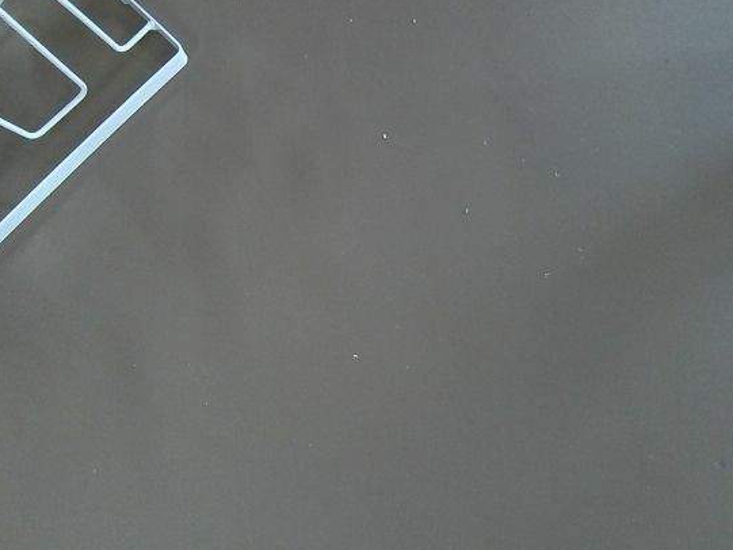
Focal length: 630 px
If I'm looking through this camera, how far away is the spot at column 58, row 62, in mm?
343 mm.
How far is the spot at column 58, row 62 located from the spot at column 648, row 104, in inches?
13.5 in.
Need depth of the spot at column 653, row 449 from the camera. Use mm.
360 mm.
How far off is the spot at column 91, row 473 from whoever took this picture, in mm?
352 mm.
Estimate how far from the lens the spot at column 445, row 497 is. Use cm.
35.4 cm.
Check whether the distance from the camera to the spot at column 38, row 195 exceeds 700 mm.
No.
